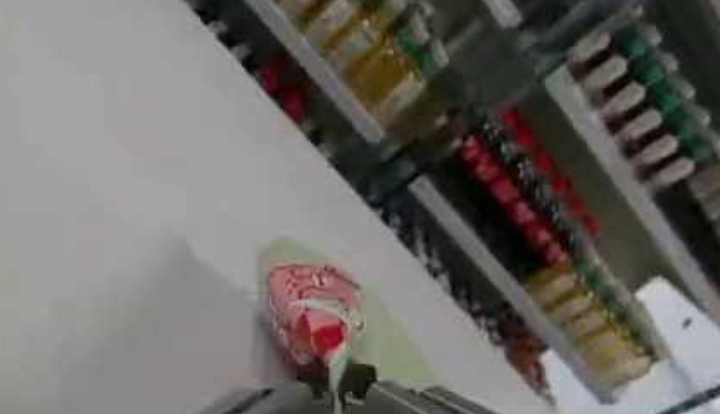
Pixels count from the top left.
Operator: Quick one: depth of pixel (x=42, y=173)? (in m) Roughly is fine.
Robot: ~0.2 m
Operator: Roughly how far is pixel (x=651, y=357) from pixel (x=667, y=214) in the actual scene? (in m) Roughly is fine.
Robot: ~0.4 m
Operator: Which is closer to where the photo was taken from, pixel (x=138, y=119) or pixel (x=670, y=316)?
Robot: pixel (x=138, y=119)
Operator: distance from camera to pixel (x=667, y=214)? (in m) Roughly is fine.
Robot: ~1.5 m
Operator: how far away is pixel (x=297, y=88) from the camera in this shot
(in m) Roughly is fine.
Robot: ~1.4 m
